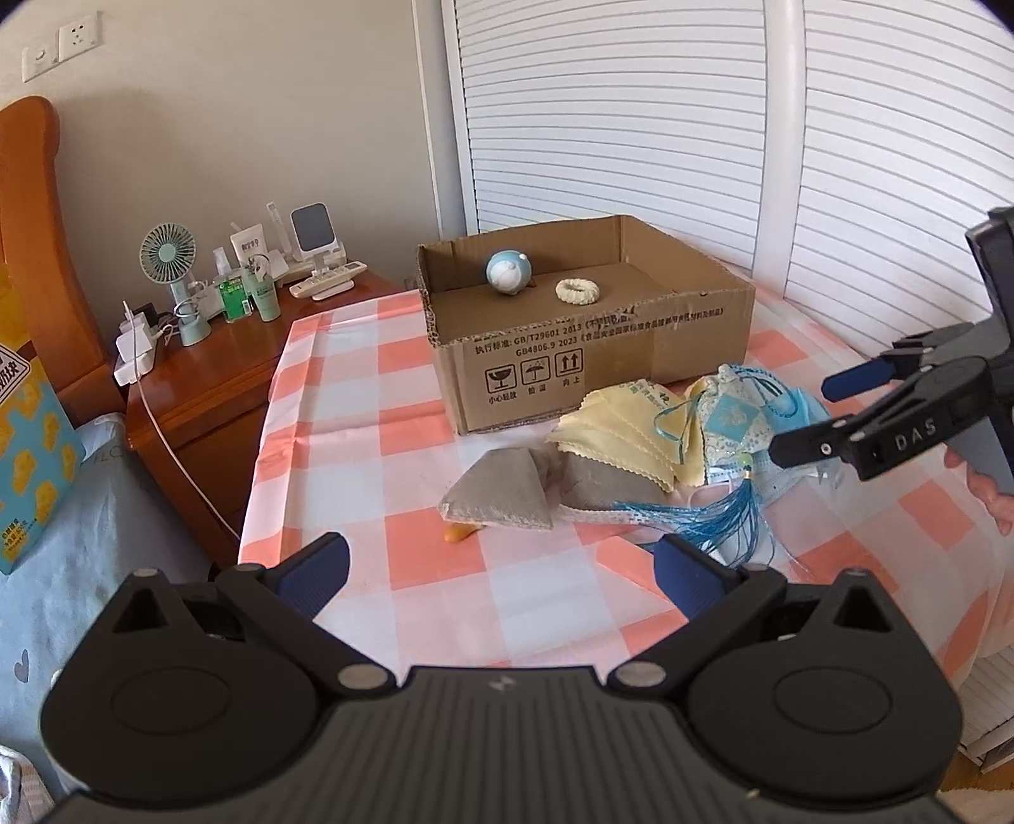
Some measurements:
**Suppose someone exchanges the positions of the small fan at (166, 250) and the blue round plush at (508, 270); where would the small fan at (166, 250) sit relative to the blue round plush at (508, 270) in the photo, left or right?**
right

**Moving a pointer leftward across the image, is the wooden nightstand at (206, 393) reached after the blue round plush at (508, 270)?**
yes

**With pixel columns counted from the left edge, is the centre column minus the wooden nightstand at (206, 393)'s column positive or negative?**
positive

